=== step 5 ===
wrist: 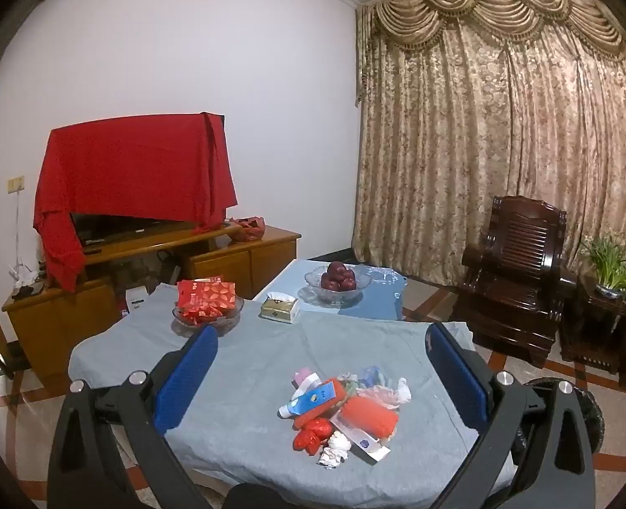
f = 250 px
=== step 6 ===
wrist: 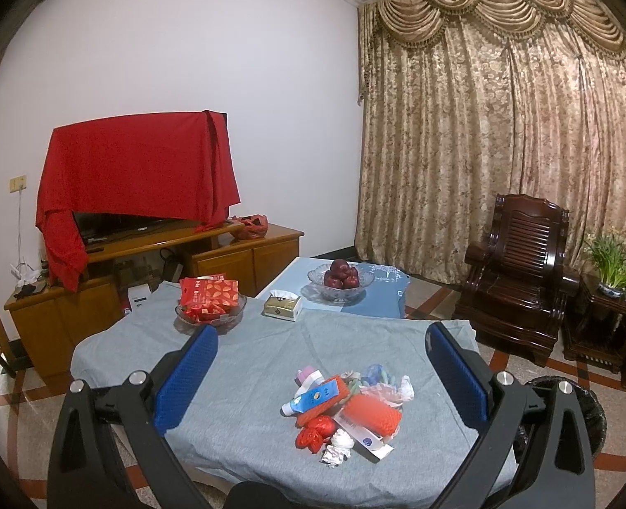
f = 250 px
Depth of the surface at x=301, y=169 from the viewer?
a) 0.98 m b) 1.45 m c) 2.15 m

c

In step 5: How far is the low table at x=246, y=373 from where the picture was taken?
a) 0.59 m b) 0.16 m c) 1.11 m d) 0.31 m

a

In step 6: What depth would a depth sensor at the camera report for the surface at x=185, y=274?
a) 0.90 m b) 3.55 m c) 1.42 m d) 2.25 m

c

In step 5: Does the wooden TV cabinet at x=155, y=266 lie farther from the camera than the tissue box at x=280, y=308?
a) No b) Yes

b

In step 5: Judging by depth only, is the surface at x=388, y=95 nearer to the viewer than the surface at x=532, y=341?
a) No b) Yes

a

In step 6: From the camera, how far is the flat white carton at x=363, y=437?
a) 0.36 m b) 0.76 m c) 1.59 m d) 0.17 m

a

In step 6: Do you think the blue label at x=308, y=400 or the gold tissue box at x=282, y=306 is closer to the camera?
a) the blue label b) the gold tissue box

a

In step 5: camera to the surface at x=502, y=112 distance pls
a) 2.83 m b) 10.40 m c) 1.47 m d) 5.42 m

c

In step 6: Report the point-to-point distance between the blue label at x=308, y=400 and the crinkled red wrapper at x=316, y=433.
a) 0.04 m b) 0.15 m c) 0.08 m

c

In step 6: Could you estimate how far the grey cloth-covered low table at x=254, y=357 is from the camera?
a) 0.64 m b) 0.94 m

a

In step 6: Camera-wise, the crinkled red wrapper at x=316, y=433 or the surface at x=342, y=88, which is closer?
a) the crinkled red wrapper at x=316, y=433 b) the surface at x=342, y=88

a

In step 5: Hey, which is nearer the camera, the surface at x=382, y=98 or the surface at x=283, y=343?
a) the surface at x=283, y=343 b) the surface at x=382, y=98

a

